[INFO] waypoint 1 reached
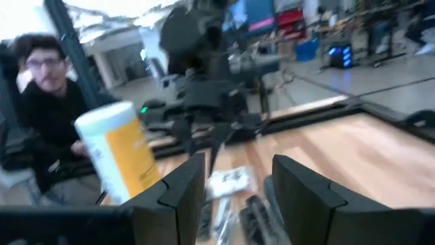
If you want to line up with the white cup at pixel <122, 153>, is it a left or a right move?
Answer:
It's left for the white cup at pixel <122, 153>.
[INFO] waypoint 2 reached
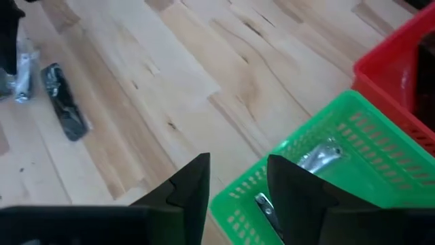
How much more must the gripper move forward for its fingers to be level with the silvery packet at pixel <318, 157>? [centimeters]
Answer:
Roughly 9.7 cm.
